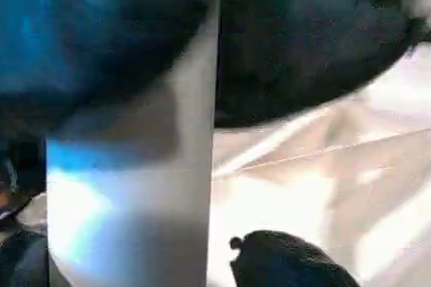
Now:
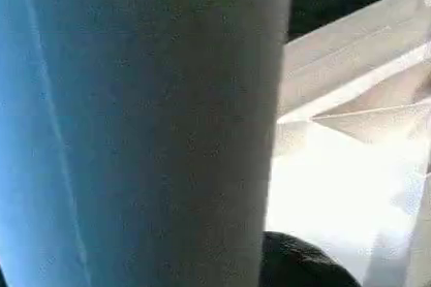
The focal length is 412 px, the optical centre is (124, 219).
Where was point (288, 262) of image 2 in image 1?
on the gripper
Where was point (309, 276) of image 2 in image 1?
on the gripper
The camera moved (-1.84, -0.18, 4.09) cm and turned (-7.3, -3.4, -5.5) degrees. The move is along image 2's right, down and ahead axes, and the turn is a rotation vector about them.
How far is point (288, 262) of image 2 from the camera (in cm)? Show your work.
Match in image 1: it moves with the camera, so can't triangulate
Depth ≈ 8.2 cm
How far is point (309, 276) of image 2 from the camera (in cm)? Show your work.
Match in image 1: it moves with the camera, so can't triangulate
Depth ≈ 7.7 cm
